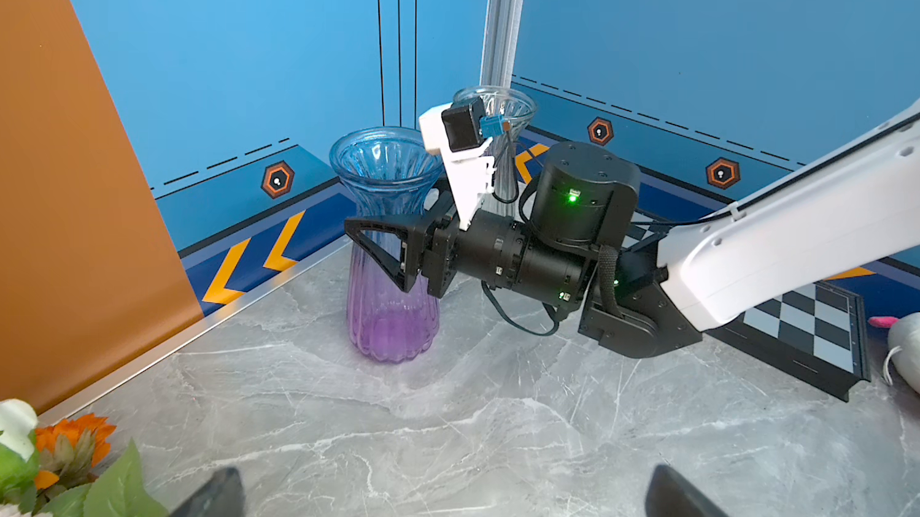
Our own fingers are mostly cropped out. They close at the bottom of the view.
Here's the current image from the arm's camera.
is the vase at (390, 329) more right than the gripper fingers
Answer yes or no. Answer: no
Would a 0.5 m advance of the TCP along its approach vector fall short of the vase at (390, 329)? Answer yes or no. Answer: no
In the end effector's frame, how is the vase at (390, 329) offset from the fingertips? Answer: 0.055 m to the left, 0.171 m down and 0.292 m forward
